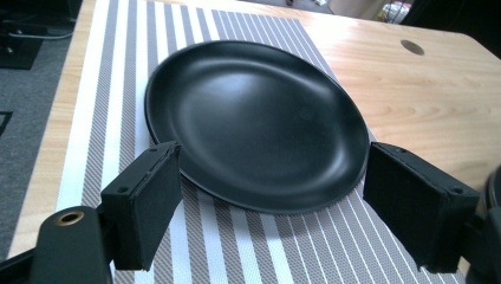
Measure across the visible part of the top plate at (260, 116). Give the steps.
Real size ≈ 20.0 cm
Edge pixels: (152, 74), (359, 178)
Apparent size = √((359 - 152)² + (178 - 74)²) = 232 px
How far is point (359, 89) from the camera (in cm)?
34.9
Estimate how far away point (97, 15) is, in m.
0.303
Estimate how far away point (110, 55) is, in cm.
26.8
